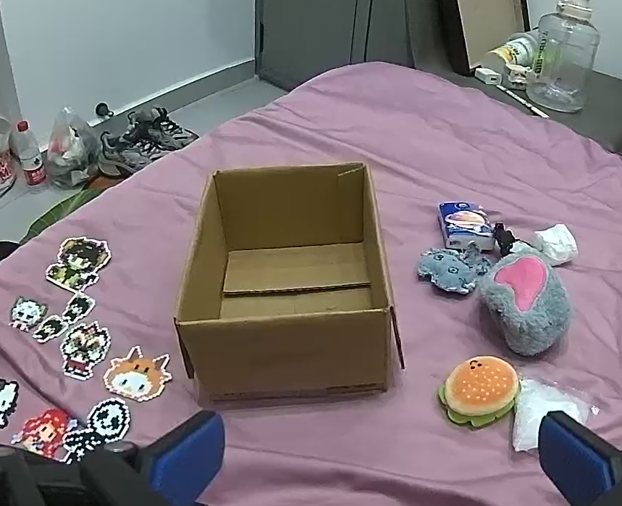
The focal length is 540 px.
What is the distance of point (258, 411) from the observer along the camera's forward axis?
40.2 cm

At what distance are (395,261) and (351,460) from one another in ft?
0.732

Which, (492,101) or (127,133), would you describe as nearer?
(492,101)

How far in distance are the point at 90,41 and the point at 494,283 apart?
140.2cm

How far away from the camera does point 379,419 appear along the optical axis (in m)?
0.391

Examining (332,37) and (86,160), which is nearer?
(86,160)

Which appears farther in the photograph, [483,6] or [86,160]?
[86,160]

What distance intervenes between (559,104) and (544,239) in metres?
0.493

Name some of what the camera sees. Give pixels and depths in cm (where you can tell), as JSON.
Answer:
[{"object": "white wad", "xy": [556, 243]}, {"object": "blue packet", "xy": [465, 225], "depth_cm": 53.8}, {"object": "burger plush", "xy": [480, 390], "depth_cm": 37.8}, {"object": "small blue-grey plush", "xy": [451, 270], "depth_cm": 49.4}]

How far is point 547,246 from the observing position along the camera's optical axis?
1.704 feet

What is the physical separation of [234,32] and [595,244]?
1574mm

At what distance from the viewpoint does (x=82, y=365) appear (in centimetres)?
44.8

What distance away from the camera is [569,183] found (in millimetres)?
645

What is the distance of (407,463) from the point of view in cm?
36.0

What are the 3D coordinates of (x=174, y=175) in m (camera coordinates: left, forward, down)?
(0.170, 0.652, -0.097)

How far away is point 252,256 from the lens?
1.784 feet

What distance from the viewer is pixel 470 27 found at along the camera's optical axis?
0.973 meters

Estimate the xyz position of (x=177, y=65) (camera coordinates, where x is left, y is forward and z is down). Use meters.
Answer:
(0.454, 1.680, -0.621)
